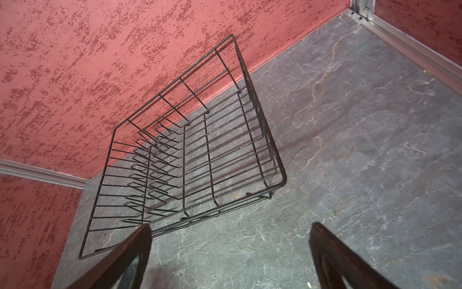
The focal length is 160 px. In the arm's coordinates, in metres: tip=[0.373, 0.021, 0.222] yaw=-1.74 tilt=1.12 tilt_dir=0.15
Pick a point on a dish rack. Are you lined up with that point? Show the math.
Dish rack: pixel (193, 165)
Going straight down, the gripper lands at: (302, 242)
Offset right in the picture ≈ -0.230 m
Offset up in the picture ≈ 0.168 m
Picture right, in the arm's axes = (cos(yaw), sin(yaw)) = (cos(-1.74), sin(-1.74)) = (-0.168, -0.986)
Picture up, in the arm's axes = (-sin(yaw), cos(yaw)) = (0.986, -0.168)
Move = offset right * picture right + offset up * picture up = -0.230 * (-0.168, -0.986) + 0.168 * (0.986, -0.168) = (0.204, 0.199) m
Goal = tip + move = (0.373, 0.021) + (0.204, 0.199) = (0.577, 0.220) m
Length of the move = sqrt(0.204^2 + 0.199^2) = 0.285 m
Lined up (within 0.02 m)? 0.285 >= 0.02, so no
